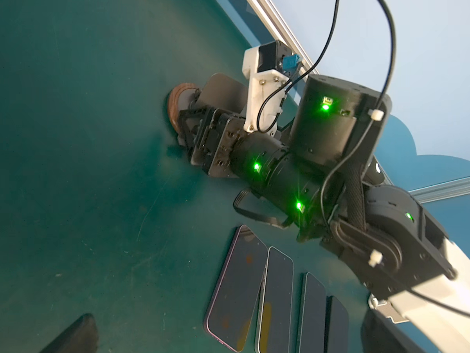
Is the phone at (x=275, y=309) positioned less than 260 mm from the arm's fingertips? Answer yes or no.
no
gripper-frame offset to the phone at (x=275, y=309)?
right 67 mm; down 270 mm; forward 193 mm
